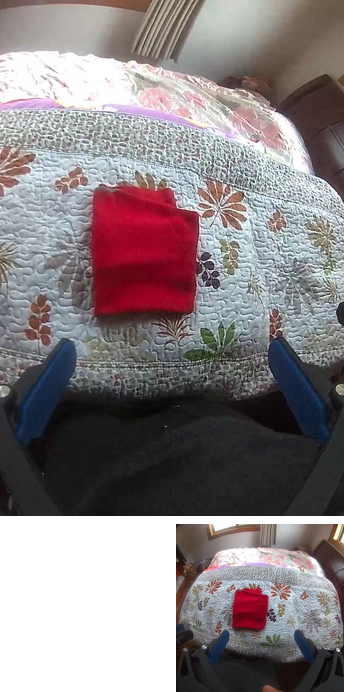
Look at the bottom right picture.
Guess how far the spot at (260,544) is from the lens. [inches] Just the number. 56.3
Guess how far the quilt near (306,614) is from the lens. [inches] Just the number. 21.2
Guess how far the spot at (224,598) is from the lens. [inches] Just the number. 25.7
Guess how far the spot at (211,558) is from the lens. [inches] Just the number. 69.2
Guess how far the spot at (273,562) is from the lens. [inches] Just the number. 40.5
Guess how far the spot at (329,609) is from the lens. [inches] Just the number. 19.0
